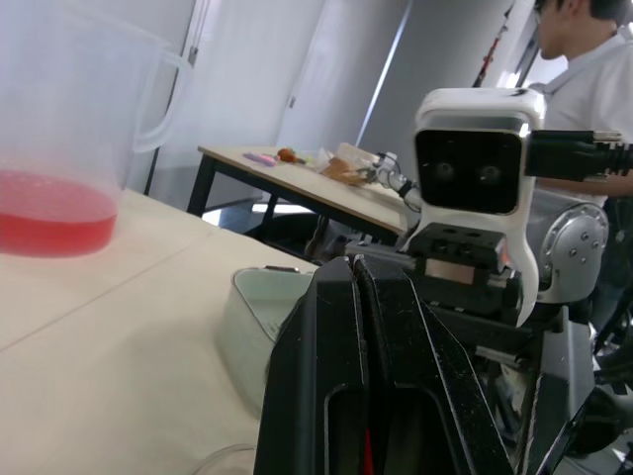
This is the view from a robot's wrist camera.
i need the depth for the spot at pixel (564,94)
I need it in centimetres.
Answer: 97.4 centimetres
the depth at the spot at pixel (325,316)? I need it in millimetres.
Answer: 67 millimetres
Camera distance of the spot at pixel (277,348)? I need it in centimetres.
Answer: 6.6 centimetres
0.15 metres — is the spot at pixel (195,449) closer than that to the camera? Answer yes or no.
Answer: no
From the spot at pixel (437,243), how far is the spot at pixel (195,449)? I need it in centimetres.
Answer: 22.9 centimetres
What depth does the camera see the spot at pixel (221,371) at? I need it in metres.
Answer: 0.356 metres
